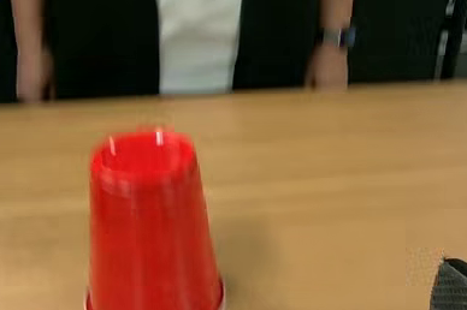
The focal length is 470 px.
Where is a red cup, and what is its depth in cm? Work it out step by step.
Location: (155, 298)
Opposite edges: (90, 251), (210, 238)
Size in the image = sqrt((210 - 90)^2 + (251 - 238)^2) = 121 px
Real size: about 7.2 cm
Distance = focal length * real size / size in the image = 470 * 7.2 / 121 = 28.0 cm
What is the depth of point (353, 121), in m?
0.57
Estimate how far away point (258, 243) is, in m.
0.37
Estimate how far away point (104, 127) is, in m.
0.56
